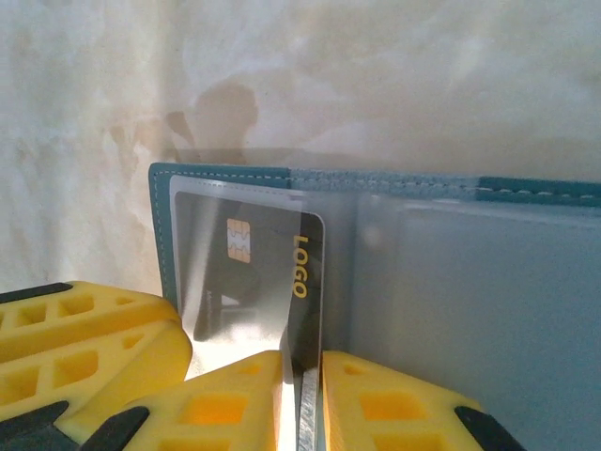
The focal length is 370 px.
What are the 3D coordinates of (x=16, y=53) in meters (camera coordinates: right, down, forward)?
(-0.140, -0.087, 0.181)

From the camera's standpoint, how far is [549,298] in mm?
64

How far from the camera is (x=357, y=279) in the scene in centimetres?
8.8

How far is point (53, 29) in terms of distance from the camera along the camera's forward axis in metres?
0.157

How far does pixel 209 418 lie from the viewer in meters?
0.072

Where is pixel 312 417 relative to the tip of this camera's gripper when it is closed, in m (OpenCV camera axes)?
(0.002, 0.015, 0.005)

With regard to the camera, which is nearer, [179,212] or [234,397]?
[234,397]

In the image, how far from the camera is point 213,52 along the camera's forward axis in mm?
108

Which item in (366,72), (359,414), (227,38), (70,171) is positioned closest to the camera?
(359,414)

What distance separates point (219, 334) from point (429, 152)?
8.3 centimetres

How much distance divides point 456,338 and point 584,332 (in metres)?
0.021

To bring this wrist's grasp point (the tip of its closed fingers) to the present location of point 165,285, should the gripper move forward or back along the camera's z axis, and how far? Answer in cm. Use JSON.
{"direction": "forward", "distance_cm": 3.5}

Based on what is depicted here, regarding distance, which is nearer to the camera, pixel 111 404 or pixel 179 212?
pixel 111 404

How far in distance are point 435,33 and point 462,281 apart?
0.050 metres

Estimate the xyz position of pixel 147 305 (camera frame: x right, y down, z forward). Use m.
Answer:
(-0.048, 0.024, 0.116)

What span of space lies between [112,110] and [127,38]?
27 millimetres

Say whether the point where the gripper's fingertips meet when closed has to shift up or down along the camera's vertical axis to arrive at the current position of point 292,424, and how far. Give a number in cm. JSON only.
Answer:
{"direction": "down", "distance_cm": 2.0}

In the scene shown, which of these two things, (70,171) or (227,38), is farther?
(70,171)

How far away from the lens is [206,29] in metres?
0.108

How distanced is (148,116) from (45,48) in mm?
81

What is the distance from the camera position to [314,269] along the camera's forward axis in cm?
9.1

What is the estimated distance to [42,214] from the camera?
0.194 meters

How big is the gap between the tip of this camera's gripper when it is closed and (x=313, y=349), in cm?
0.6

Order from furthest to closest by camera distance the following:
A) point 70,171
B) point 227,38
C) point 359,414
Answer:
point 70,171 → point 227,38 → point 359,414

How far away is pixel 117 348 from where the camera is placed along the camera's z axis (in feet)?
0.324

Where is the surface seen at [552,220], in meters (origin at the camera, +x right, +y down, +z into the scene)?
(0.043, -0.002, 0.063)

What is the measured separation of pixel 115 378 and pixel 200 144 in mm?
70
